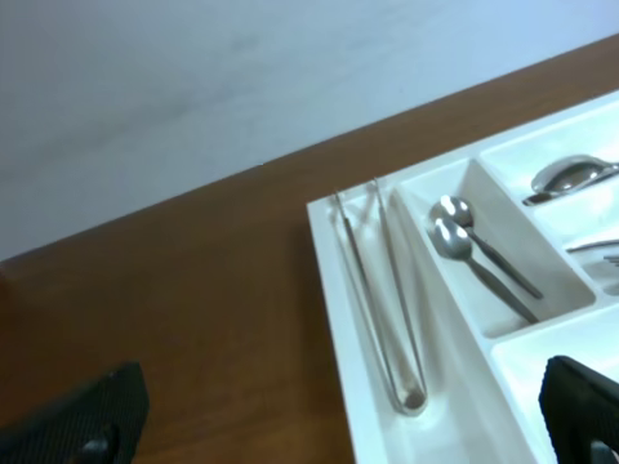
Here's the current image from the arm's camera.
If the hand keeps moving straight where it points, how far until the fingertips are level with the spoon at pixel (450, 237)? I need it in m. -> 0.276 metres
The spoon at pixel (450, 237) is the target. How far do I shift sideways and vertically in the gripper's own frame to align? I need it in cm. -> right 9.6 centimetres, down 10.3 centimetres
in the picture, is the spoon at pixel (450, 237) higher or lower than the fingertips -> higher
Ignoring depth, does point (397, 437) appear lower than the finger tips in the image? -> yes
